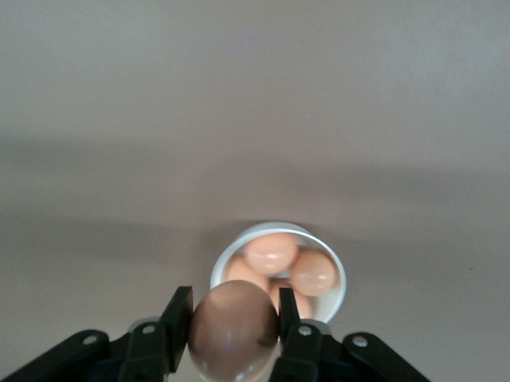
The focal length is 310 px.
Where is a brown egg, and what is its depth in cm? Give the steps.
Position in the image: (237, 270)
Endpoints: (227, 266), (267, 277)
Size in pixels = √((267 - 227)² + (277 - 266)²) = 41 px
True size ≈ 3.8 cm
Distance from the camera = focal length · true size / size in pixels = 310 · 3.8 / 41 = 28.7 cm
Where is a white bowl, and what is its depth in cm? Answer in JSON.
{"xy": [327, 304], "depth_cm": 29.4}
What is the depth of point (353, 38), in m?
0.258
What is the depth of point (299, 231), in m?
0.272
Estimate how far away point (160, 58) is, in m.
0.262
